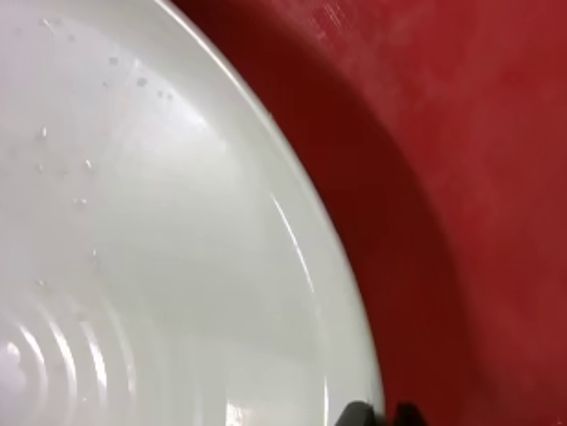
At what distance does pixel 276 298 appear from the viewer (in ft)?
0.362

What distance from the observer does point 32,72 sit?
0.387 ft

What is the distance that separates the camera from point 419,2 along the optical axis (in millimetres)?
95

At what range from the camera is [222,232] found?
0.366 feet

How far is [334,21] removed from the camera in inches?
3.96

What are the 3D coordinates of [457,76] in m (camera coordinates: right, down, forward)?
(0.029, -0.023, 0.095)

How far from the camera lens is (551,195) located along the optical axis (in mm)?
94

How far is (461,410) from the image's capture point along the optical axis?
106mm

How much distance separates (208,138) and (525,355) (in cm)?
6.8

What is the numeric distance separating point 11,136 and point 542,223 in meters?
0.099

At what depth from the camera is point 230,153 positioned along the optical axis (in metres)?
0.108

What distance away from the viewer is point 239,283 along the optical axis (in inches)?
4.43

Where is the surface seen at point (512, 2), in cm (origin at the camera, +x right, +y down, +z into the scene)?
(3.7, -3.4, 9.0)

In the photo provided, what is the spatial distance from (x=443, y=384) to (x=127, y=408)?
0.064 meters

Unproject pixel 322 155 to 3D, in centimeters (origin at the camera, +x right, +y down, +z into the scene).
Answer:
(0.7, -1.0, 10.5)

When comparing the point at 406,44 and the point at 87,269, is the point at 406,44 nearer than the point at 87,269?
Yes

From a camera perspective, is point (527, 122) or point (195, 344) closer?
point (527, 122)

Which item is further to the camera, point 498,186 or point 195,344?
point 195,344

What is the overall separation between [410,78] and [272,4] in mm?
27

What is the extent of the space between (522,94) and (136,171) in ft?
0.230
